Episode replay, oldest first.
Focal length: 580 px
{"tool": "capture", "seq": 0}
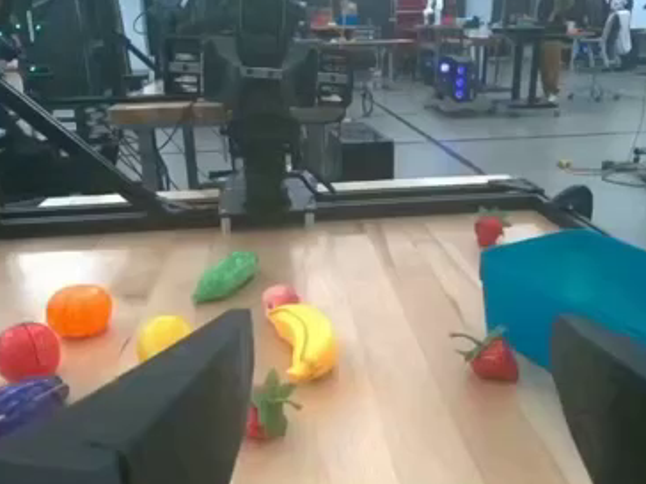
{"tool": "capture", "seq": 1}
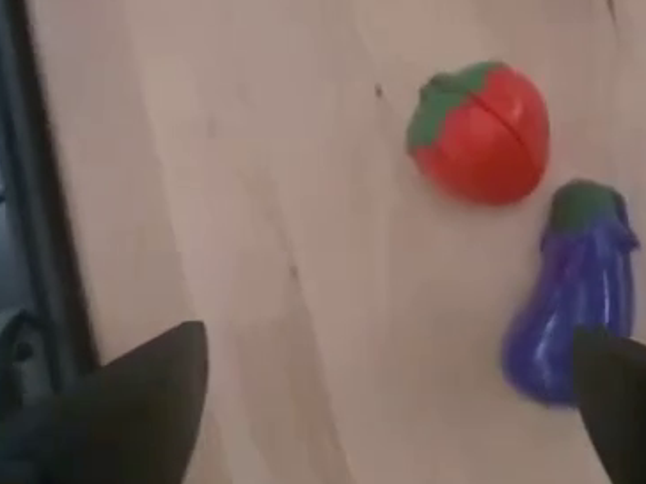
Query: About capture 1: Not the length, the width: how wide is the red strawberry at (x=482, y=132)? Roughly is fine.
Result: I'd estimate 44 millimetres.
